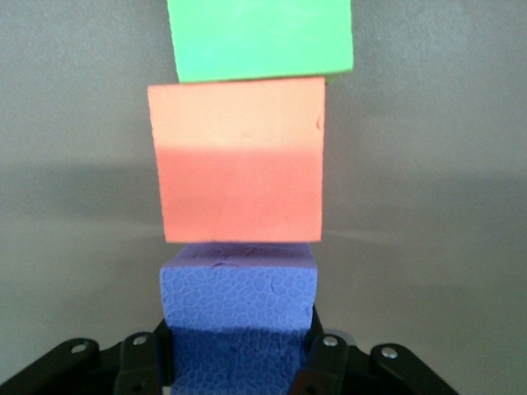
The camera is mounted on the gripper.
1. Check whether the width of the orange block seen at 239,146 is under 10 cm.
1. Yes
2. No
1
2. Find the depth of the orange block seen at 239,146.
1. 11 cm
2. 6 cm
1
